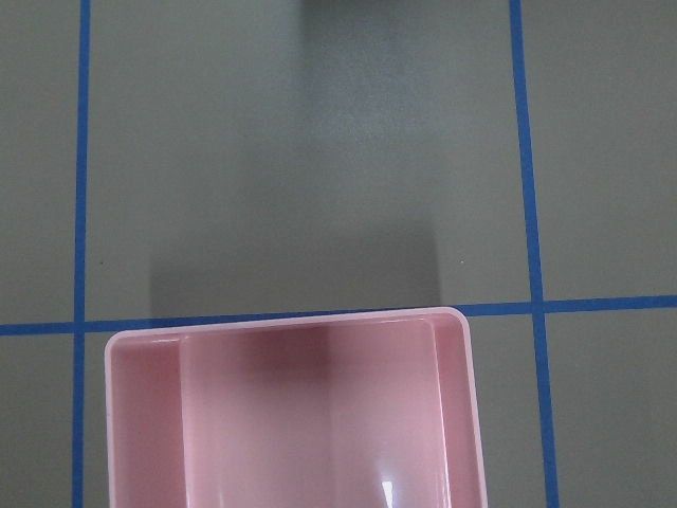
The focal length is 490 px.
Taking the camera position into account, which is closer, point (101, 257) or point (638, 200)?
point (638, 200)

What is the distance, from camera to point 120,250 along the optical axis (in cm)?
44.7

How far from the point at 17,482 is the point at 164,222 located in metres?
0.267

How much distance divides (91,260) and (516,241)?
381mm

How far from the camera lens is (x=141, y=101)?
45.8 cm

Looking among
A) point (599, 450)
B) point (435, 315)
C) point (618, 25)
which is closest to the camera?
point (435, 315)

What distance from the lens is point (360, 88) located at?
1.456 feet

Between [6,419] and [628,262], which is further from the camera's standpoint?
[6,419]

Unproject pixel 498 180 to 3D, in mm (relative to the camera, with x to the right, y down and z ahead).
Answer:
(139, -63, 427)

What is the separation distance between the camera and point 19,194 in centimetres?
45.9

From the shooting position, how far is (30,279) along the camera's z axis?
45.1 cm

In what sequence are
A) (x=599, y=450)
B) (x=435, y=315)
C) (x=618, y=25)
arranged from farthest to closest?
(x=618, y=25) > (x=599, y=450) > (x=435, y=315)

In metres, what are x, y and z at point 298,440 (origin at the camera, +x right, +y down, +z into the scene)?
(-0.035, 0.161, 0.418)

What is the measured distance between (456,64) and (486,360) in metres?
0.263

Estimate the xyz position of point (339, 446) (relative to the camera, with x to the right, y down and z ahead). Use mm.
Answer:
(-1, 164, 415)

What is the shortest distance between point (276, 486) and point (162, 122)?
34.1cm

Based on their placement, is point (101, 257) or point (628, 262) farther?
point (101, 257)

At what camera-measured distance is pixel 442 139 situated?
0.434 m

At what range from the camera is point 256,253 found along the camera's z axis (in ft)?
1.436

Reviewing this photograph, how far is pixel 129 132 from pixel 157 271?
0.133 meters

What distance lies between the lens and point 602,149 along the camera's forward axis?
423 mm

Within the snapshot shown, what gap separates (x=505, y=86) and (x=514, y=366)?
0.245 m

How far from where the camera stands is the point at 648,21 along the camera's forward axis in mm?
430
